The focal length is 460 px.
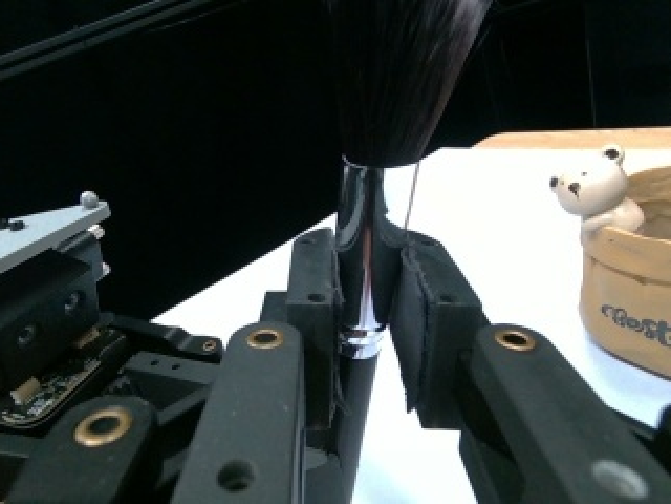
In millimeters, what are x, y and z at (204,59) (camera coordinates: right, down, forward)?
(-307, -449, 1055)

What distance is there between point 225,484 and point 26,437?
127 millimetres

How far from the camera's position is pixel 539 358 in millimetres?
67

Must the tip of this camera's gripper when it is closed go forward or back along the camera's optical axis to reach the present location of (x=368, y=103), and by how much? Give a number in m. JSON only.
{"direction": "back", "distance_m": 0.037}

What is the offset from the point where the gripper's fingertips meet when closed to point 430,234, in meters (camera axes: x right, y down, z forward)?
(0.082, -0.023, 0.312)

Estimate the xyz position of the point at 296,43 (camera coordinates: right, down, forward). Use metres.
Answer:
(-0.101, -0.540, 1.173)

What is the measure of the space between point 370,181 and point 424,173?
50.4cm

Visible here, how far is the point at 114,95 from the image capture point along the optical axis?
966 millimetres

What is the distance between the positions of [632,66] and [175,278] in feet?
4.441

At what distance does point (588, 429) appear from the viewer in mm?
53

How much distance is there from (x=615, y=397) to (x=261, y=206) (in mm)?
1059

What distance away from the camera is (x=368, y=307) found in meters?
0.096

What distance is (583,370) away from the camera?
232mm

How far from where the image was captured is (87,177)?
3.185 feet

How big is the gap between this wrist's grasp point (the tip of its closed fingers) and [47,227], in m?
0.106

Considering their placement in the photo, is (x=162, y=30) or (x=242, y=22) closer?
(x=162, y=30)

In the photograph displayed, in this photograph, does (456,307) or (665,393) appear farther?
(665,393)

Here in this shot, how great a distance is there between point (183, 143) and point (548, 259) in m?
0.935

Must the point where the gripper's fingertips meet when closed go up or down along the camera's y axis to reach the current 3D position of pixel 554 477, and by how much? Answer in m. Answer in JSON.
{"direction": "down", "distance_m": 0.017}

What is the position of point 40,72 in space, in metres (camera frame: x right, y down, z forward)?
(-0.587, -0.358, 0.887)

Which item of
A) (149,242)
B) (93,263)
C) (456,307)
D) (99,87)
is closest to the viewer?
(456,307)

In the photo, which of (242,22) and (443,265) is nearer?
(443,265)

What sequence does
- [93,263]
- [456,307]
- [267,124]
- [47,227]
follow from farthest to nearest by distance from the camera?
[267,124] → [93,263] → [47,227] → [456,307]

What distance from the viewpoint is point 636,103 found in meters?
1.317

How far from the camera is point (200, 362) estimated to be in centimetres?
16.7

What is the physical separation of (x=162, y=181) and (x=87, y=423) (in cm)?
108.5

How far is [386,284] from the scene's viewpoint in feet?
0.312
